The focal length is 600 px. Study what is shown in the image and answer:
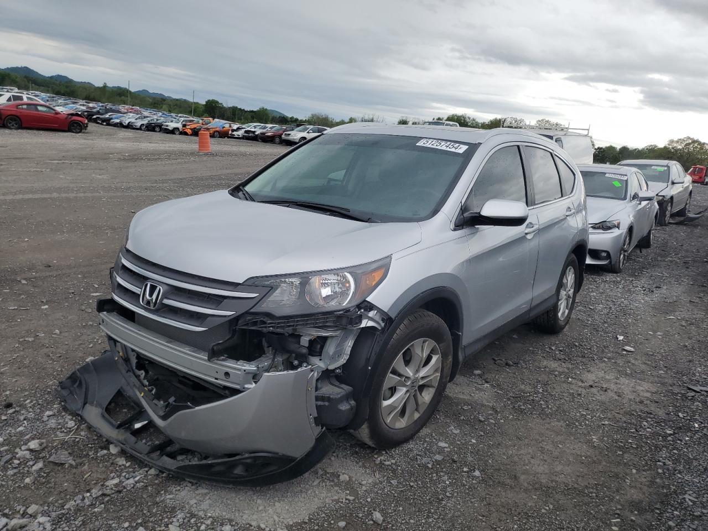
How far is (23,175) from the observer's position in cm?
1441

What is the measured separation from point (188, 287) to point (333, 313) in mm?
702

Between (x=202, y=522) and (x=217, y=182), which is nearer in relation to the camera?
(x=202, y=522)

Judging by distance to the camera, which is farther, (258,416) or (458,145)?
(458,145)

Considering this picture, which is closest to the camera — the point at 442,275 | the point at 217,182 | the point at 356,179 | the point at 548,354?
the point at 442,275

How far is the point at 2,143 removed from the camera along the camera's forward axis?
2170cm

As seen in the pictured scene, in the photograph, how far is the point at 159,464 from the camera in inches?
120

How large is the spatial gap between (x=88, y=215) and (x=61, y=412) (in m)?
7.13

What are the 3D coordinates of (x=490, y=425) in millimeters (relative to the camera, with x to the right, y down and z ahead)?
(912, 1063, 3980)

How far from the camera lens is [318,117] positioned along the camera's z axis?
78.2m

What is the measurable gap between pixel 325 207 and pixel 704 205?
2313 centimetres

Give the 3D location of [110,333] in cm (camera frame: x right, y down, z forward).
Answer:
(-132, 37, 326)

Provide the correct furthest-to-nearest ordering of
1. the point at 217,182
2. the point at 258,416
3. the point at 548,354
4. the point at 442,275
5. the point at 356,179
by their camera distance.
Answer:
1. the point at 217,182
2. the point at 548,354
3. the point at 356,179
4. the point at 442,275
5. the point at 258,416

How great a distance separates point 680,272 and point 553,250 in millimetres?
5620

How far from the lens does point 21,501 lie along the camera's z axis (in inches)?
114

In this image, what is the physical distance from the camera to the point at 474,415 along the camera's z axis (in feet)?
13.4

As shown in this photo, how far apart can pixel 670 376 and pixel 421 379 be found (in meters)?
2.77

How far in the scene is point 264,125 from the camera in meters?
43.6

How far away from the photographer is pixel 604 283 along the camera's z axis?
8.36 metres

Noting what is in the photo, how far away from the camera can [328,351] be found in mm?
2891

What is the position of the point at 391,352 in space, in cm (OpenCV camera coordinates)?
(19, 45, 311)

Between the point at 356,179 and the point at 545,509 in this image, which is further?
the point at 356,179

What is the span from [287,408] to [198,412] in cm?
43
